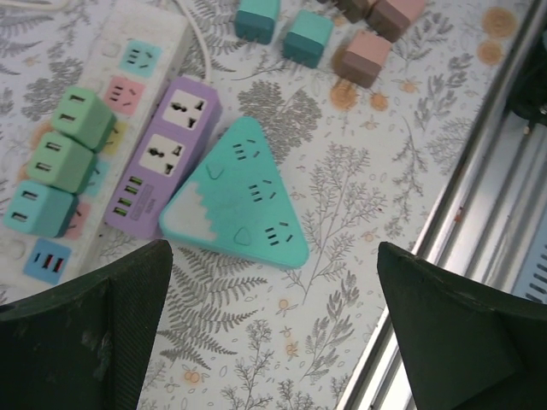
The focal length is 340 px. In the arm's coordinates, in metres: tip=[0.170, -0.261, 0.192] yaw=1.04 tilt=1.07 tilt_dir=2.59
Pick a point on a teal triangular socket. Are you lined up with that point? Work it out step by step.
Teal triangular socket: pixel (232, 209)
Going straight down, the gripper lands at: (271, 260)
Error right in the image ~ -0.035 m
Error up in the image ~ 0.043 m
Image right, in the arm's axes = (cos(yaw), sin(yaw)) = (cos(1.04), sin(1.04)) = (0.506, 0.862)
Image up, in the arm's axes = (-sin(yaw), cos(yaw)) = (-0.862, 0.506)
Move = error right * image right + error up * image up = -0.035 * (0.506, 0.862) + 0.043 * (-0.862, 0.506) = (-0.055, -0.008) m
Goal = tip + move = (0.170, -0.261) + (-0.055, -0.008) = (0.115, -0.269) m
Distance to move = sqrt((-0.055)**2 + (-0.008)**2) = 0.056 m
Lined up (within 0.02 m)? 0.056 >= 0.02, so no
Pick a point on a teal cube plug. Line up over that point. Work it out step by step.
Teal cube plug: pixel (306, 40)
Going straight down, the gripper lands at: (271, 260)
Error right in the image ~ 0.036 m
Error up in the image ~ 0.222 m
Image right, in the arm's axes = (cos(yaw), sin(yaw)) = (cos(1.04), sin(1.04)) = (0.506, 0.862)
Image up, in the arm's axes = (-sin(yaw), cos(yaw)) = (-0.862, 0.506)
Move = error right * image right + error up * image up = 0.036 * (0.506, 0.862) + 0.222 * (-0.862, 0.506) = (-0.173, 0.143) m
Goal = tip + move = (0.170, -0.261) + (-0.173, 0.143) = (-0.003, -0.118) m
Distance to move = sqrt((-0.173)**2 + 0.143**2) = 0.224 m
Already lined up (within 0.02 m)? 0.224 >= 0.02, so no
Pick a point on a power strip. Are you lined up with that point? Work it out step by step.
Power strip: pixel (141, 47)
Going straight down, the gripper lands at: (271, 260)
Error right in the image ~ -0.129 m
Error up in the image ~ 0.208 m
Image right, in the arm's axes = (cos(yaw), sin(yaw)) = (cos(1.04), sin(1.04)) = (0.506, 0.862)
Image up, in the arm's axes = (-sin(yaw), cos(yaw)) = (-0.862, 0.506)
Move = error right * image right + error up * image up = -0.129 * (0.506, 0.862) + 0.208 * (-0.862, 0.506) = (-0.245, -0.006) m
Goal = tip + move = (0.170, -0.261) + (-0.245, -0.006) = (-0.075, -0.267) m
Distance to move = sqrt((-0.245)**2 + (-0.006)**2) = 0.245 m
Lined up (within 0.02 m)? 0.245 >= 0.02, so no
